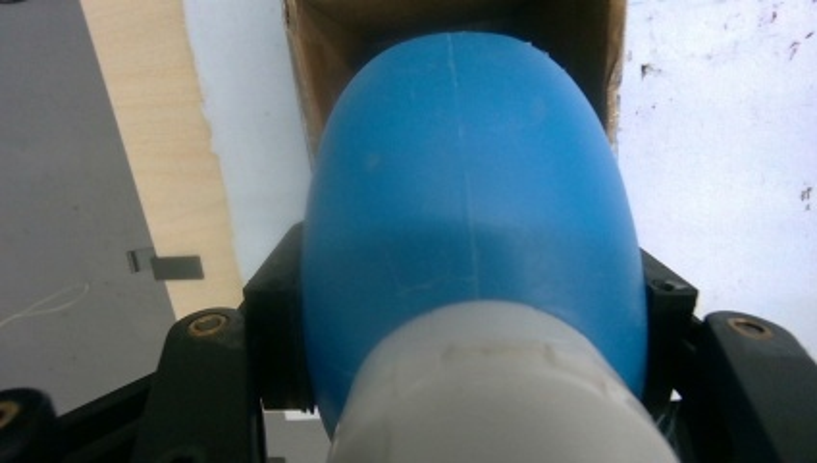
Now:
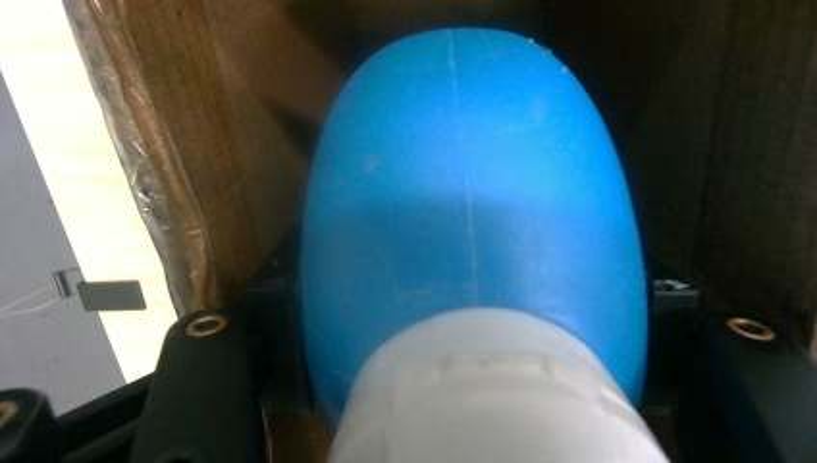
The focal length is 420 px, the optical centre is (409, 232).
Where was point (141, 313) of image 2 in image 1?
[200, 282]
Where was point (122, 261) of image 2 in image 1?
[189, 238]
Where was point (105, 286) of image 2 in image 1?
[172, 260]
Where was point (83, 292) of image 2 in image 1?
[155, 265]
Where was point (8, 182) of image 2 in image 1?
[38, 189]
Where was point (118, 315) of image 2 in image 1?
[181, 284]
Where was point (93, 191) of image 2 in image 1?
[171, 184]
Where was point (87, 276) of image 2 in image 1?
[158, 252]
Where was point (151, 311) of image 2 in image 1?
[208, 280]
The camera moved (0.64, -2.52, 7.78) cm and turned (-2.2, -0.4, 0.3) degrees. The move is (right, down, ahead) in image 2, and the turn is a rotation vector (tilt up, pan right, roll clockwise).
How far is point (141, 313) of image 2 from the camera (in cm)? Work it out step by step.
Same point in image 1: (200, 282)
Lens distortion: small
Without the rotation = (200, 282) rotated by (2.2, 0.4, -0.3) degrees = (205, 267)
Shift in x = 205 − 141 = 64 px
Pixels from centre = 205 − 409 = -204 px
Depth = (focal length × move right − pixels from centre × move ahead) / shift = (420 × 0.64 − (-204) × 7.78) / 64 = (268.8 − (-1587.12)) / 64 = 1855.92 / 64 = 29.0 cm
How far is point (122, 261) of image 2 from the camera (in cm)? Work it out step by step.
Same point in image 1: (189, 238)
Lens distortion: small
Without the rotation = (189, 238) rotated by (2.2, 0.4, -0.3) degrees = (193, 223)
Shift in x = 193 − 122 = 71 px
Pixels from centre = 193 − 409 = -216 px
Depth = (focal length × move right − pixels from centre × move ahead) / shift = (420 × 0.64 − (-216) × 7.78) / 71 = (268.8 − (-1680.48)) / 71 = 1949.28 / 71 = 27.5 cm
